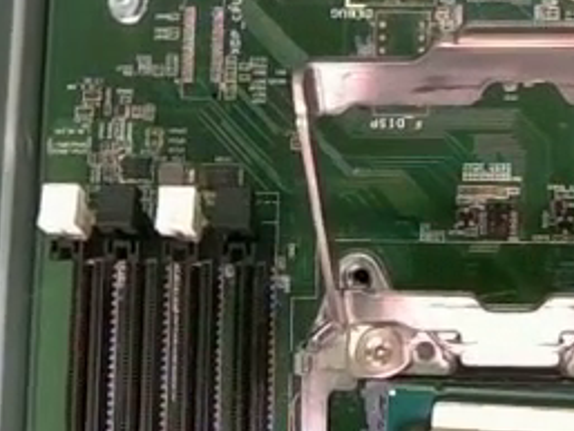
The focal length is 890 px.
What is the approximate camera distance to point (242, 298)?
6.64 inches

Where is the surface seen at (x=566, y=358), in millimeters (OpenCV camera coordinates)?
(49, 25, 155)

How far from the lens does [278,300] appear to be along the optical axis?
17.1cm

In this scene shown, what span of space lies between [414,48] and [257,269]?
50mm

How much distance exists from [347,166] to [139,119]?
0.041 metres

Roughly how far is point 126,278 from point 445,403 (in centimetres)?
6.3

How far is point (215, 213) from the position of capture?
0.160m

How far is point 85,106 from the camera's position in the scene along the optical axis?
0.179 meters

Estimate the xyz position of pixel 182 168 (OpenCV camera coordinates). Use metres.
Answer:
(-0.019, -0.009, 0.174)

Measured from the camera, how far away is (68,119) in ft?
0.589

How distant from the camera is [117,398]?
175mm

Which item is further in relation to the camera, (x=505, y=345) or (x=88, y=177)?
(x=88, y=177)

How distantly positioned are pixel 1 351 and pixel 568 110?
113mm

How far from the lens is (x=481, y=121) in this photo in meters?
0.163

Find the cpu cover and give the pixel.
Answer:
(521, 61)

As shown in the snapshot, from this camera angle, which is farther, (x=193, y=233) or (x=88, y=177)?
(x=88, y=177)

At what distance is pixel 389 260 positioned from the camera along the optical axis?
0.547 feet
